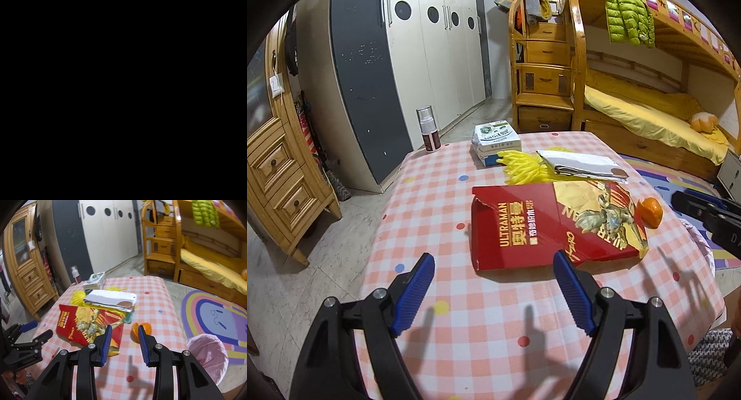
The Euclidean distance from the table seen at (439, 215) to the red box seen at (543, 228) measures 5.2 inches.
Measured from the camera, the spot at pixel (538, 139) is 14.7 inches away.
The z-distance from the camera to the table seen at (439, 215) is 9.2 inches.
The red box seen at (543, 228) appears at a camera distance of 6.5 inches.
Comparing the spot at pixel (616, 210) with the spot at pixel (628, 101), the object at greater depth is the spot at pixel (628, 101).
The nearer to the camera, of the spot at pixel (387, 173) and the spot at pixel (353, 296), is the spot at pixel (353, 296).
